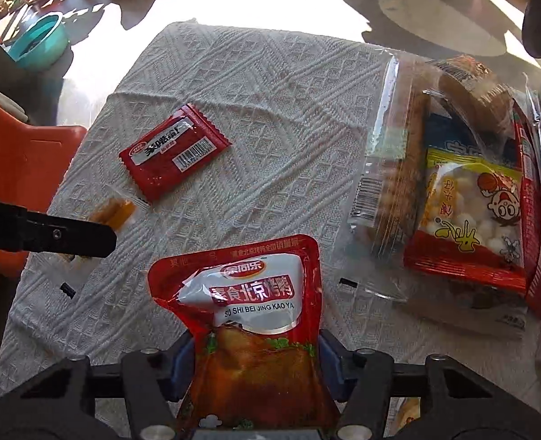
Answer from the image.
depth check: the point at column 308, row 310 beyond the point at column 16, row 342? Yes or no?
no
I want the one farther from the camera, the point at column 208, row 416 or the point at column 493, row 182.
I think the point at column 493, row 182.
What's the camera depth reading for the point at column 443, row 22?
Close to 101cm.
For this image, determine the depth of the point at column 238, row 191.
Roughly 22cm from the viewpoint.
